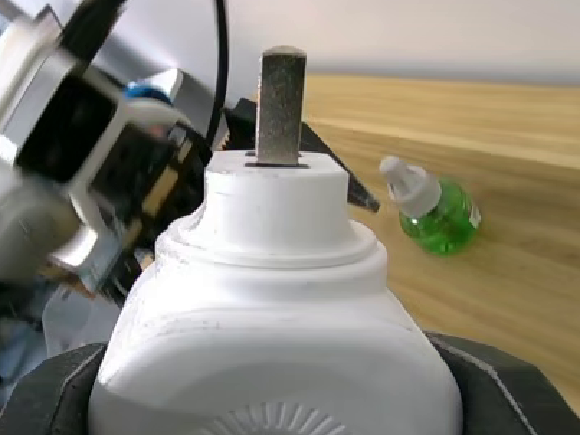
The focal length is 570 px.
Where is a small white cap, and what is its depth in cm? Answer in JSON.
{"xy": [413, 189], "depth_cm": 34.6}
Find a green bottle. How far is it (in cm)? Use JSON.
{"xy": [439, 215], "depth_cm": 35.7}
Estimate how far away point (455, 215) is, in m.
0.357
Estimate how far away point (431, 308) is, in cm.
37.3
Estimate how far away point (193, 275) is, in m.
0.082
